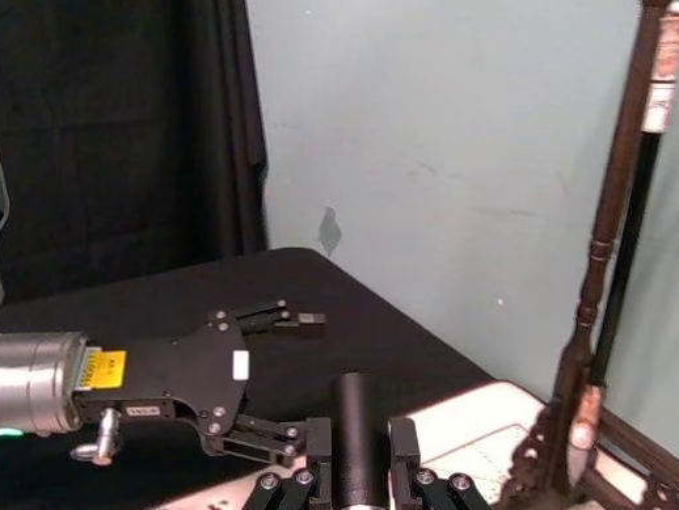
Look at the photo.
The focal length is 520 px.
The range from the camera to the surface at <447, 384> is 18.6 inches.
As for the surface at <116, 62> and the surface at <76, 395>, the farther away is the surface at <116, 62>.
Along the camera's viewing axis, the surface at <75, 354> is 11.4 inches out.
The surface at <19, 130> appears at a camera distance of 29.4 inches.
